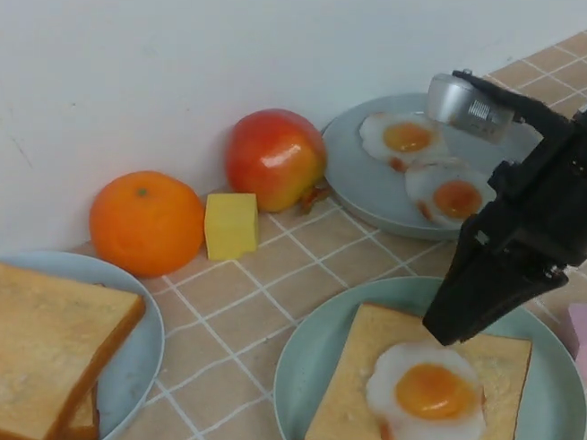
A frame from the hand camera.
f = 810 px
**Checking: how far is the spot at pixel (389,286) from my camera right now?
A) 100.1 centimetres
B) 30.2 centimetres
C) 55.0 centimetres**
C)

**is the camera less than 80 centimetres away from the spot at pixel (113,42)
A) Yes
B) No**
A)

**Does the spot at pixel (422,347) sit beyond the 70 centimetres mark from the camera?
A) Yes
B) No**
B)

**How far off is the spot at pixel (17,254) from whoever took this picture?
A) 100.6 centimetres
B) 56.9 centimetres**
B)

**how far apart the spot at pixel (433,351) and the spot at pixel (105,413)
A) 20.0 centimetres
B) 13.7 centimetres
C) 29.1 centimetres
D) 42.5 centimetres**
A)

